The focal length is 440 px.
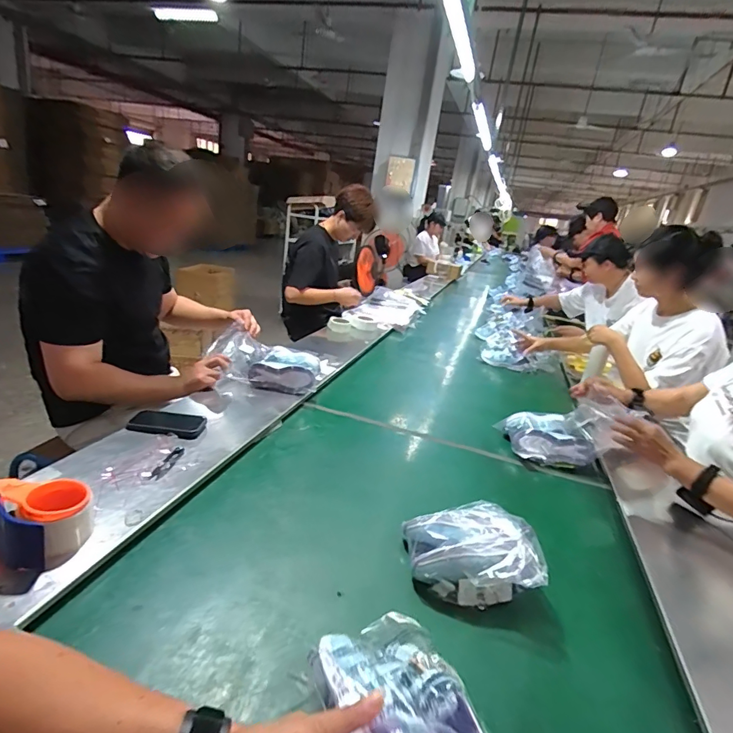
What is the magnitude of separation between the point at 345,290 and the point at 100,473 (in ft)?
5.016

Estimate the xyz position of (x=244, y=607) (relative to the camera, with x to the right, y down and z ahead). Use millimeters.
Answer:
(-168, 332, 606)

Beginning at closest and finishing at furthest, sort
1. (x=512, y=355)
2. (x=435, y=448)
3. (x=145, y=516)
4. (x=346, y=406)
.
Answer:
(x=145, y=516)
(x=435, y=448)
(x=346, y=406)
(x=512, y=355)

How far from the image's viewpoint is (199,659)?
1.746 ft

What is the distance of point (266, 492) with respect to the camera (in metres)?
0.854

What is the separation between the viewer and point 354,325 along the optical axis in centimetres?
195.8

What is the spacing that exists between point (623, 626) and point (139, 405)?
1.126 metres

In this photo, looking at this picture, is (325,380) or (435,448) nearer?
(435,448)

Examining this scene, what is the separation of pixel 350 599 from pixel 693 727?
0.452m

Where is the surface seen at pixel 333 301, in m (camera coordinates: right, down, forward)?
(-0.163, -0.324, 2.192)

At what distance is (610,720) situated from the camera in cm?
53.8

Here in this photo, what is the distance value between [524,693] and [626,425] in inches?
25.44

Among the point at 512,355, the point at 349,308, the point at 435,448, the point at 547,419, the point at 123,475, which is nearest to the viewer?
the point at 123,475

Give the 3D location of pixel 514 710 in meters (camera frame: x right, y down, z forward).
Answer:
(0.181, 0.420, 0.537)

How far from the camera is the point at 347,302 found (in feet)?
7.285

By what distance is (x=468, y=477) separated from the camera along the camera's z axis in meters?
1.000

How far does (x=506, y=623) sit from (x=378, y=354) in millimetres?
1247

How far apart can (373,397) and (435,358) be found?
17.63 inches

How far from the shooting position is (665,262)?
1411 millimetres

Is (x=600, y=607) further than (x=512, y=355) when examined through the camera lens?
No

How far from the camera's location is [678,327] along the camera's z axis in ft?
4.884

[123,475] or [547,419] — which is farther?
[547,419]

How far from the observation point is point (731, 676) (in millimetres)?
904
